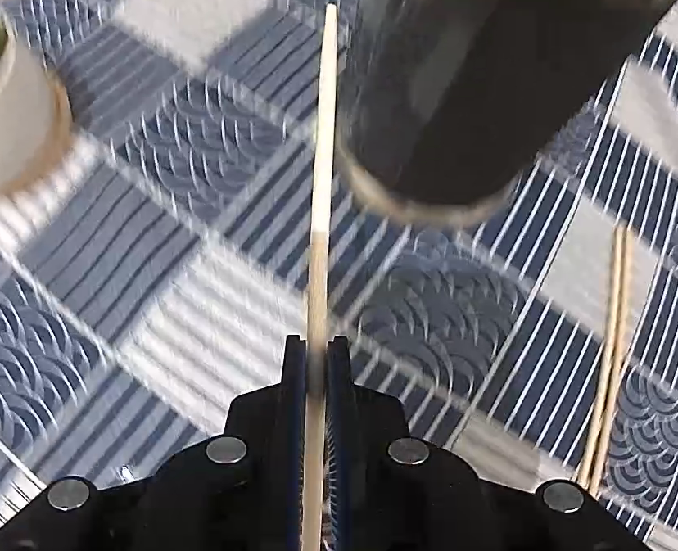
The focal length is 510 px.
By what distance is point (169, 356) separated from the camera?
0.218 metres

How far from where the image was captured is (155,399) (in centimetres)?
21.2

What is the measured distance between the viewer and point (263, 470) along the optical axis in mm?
75

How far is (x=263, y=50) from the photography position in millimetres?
270

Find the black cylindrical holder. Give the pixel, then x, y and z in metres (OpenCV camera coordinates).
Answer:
(485, 56), at (0.047, -0.068, 0.144)

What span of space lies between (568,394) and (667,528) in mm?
123

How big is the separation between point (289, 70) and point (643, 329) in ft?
0.850

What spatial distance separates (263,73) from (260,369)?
16.2 centimetres

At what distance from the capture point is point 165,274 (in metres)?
0.227

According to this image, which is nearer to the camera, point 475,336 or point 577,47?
point 577,47

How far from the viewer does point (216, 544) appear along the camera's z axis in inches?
2.48

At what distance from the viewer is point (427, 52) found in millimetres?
158

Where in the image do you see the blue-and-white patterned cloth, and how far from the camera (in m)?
[117,268], 0.224 m

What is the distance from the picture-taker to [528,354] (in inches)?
9.71

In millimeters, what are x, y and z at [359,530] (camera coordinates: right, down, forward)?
(4, 39, 70)

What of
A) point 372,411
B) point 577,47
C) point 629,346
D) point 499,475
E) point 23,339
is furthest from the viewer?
point 629,346

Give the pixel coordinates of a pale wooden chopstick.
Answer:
(322, 187)

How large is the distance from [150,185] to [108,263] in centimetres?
4.5

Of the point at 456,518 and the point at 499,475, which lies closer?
the point at 456,518

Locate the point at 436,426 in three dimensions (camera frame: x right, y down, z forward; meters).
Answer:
(0.047, 0.072, 0.229)
